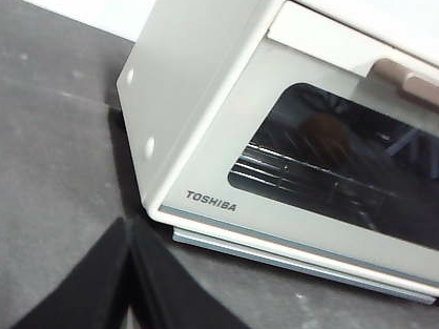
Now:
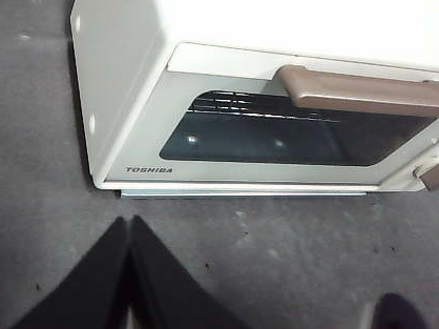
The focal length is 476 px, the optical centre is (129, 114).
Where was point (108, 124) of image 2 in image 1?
[175, 134]
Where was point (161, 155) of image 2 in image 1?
[229, 178]
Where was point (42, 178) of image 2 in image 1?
[81, 209]
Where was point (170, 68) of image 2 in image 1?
[270, 35]
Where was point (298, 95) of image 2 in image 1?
[403, 76]
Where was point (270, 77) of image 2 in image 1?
[365, 73]
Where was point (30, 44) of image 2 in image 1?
[73, 101]
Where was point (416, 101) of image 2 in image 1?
out of view
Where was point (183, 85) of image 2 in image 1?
[275, 68]
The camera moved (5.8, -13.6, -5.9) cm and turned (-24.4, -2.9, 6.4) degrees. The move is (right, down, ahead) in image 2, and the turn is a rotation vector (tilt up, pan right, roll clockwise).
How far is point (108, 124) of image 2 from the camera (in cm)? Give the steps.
Same point in image 1: (175, 134)
Lens distortion: small
With the camera's turn undone = (175, 134) rotated by (24.4, 2.9, -6.4) degrees = (194, -86)
Disparity in y = -86 - 124 = -210 px
Pixels from centre = -86 - 114 = -200 px
Depth = (focal length * move down - pixels from centre * move ahead) / disparity = (476 * (-13.6) - (-200) * (-5.9)) / (-210) = (-6473.6 - 1180) / (-210) = -7653.6 / (-210) = 36.4 cm
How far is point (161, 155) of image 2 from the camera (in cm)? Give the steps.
Same point in image 1: (229, 178)
Lens distortion: small
With the camera's turn undone = (229, 178) rotated by (24.4, 2.9, -6.4) degrees = (254, -43)
Disparity in y = -43 - 155 = -198 px
Pixels from centre = -43 - 114 = -157 px
Depth = (focal length * move down - pixels from centre * move ahead) / disparity = (476 * (-13.6) - (-157) * (-5.9)) / (-198) = (-6473.6 - 926.3) / (-198) = -7399.9 / (-198) = 37.4 cm
